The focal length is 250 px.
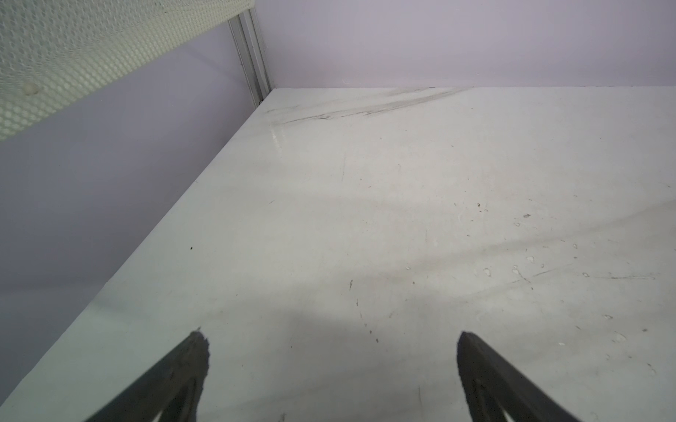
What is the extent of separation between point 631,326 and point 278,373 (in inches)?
8.21

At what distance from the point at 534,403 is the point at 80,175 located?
0.324 m

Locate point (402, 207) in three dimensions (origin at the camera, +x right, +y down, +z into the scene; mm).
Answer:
(58, -3, 225)

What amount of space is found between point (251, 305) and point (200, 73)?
303mm

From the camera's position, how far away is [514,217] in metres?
0.205

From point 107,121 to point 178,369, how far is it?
26.1 centimetres

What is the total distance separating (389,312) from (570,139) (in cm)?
26.0

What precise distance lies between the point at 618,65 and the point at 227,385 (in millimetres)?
537

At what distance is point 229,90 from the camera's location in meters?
0.381

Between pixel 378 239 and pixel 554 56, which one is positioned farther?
pixel 554 56

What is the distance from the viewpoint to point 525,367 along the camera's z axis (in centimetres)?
14.1

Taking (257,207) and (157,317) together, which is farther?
(257,207)

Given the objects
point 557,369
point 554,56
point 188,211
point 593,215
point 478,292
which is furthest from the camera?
point 554,56

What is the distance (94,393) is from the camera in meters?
0.156

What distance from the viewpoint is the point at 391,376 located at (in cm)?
14.5

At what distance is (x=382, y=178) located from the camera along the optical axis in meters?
0.252

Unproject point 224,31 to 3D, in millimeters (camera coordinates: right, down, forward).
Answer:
(-170, -252, 367)

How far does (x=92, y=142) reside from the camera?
0.222m

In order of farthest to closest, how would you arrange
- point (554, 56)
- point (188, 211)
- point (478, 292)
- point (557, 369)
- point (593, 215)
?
point (554, 56)
point (188, 211)
point (593, 215)
point (478, 292)
point (557, 369)

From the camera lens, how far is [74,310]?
0.209 m

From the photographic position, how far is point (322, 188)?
25.4 cm

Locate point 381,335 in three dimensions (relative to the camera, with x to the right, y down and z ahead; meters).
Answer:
(0.028, 0.073, 0.159)

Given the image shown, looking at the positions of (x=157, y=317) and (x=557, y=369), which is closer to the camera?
(x=557, y=369)
